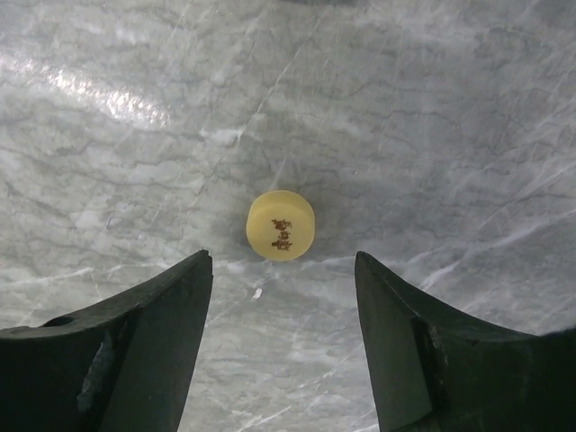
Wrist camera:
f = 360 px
> How far should the jaws open to grab the yellow cap? Round it.
1 inch.
